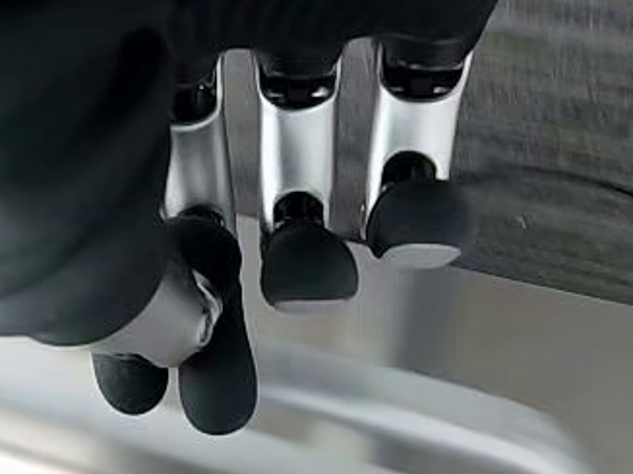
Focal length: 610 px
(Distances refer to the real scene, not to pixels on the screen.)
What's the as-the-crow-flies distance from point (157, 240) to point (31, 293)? About 1.9 cm
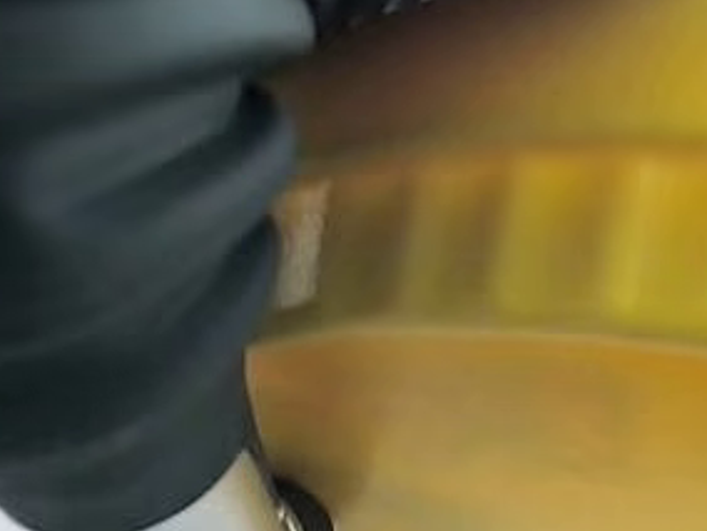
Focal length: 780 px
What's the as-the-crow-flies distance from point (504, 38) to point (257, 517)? About 5.7 cm
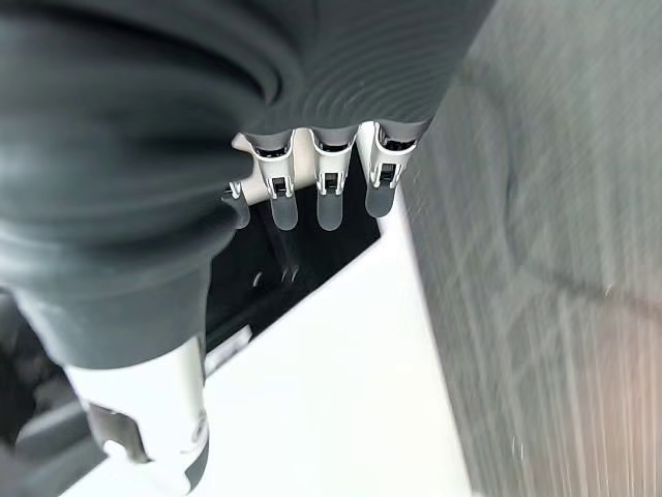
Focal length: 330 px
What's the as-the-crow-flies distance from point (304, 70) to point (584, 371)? About 81.7 cm
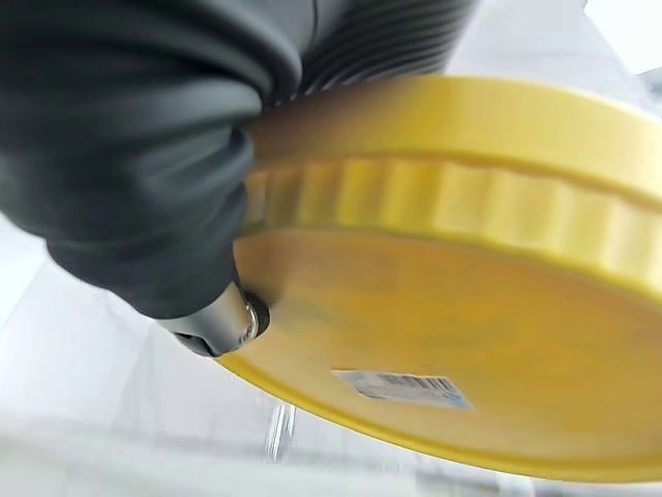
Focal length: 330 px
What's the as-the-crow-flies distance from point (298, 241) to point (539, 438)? About 15.4 cm
